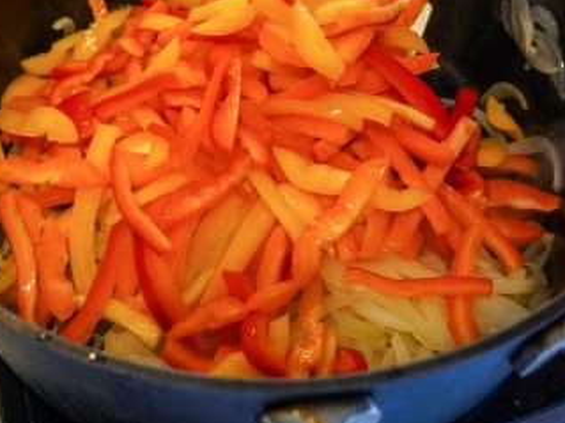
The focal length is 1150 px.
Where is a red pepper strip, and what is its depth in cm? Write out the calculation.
Location: (420, 284)
Endpoints: (342, 278), (491, 289)
Size in the image = sqrt((491 - 342)^2 + (289 - 278)^2) = 149 px
Physical size: about 5.6 cm
Depth = focal length * physical size / size in the image = 1150 * 5.6 / 149 = 43.2 cm
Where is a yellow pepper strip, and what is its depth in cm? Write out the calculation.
Location: (89, 211)
Endpoints: (77, 291), (103, 124)
Size in the image = sqrt((103 - 77)^2 + (291 - 124)^2) = 169 px
Physical size: about 6.8 cm
Depth = focal length * physical size / size in the image = 1150 * 6.8 / 169 = 46.3 cm
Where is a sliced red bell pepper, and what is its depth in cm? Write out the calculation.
Location: (20, 252)
Endpoints: (6, 192), (34, 321)
Size in the image = sqrt((34 - 6)^2 + (321 - 192)^2) = 132 px
Physical size: about 5.3 cm
Depth = focal length * physical size / size in the image = 1150 * 5.3 / 132 = 46.2 cm
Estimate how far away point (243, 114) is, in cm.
47.7
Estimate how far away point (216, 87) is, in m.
0.48
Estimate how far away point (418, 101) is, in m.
0.48
